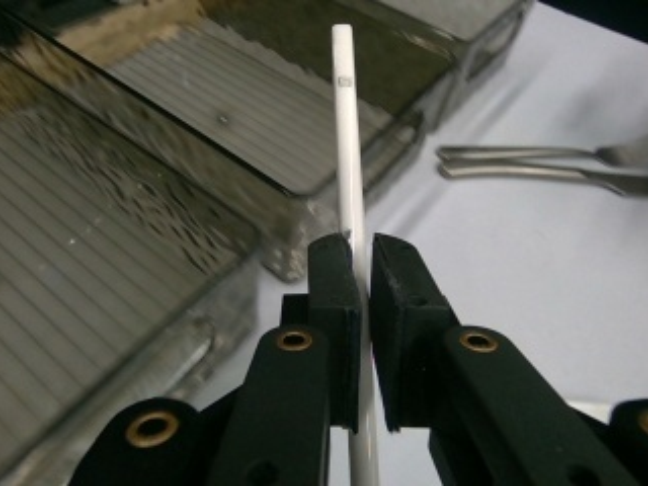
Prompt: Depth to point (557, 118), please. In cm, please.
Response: 36.8 cm

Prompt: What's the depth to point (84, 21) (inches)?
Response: 12.8 in

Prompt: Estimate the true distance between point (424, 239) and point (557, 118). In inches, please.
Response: 7.4 in

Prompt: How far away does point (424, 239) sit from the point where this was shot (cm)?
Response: 28.0 cm

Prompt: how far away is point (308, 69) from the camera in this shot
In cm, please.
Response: 35.2 cm

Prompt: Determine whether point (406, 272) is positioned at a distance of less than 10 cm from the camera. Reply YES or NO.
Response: YES

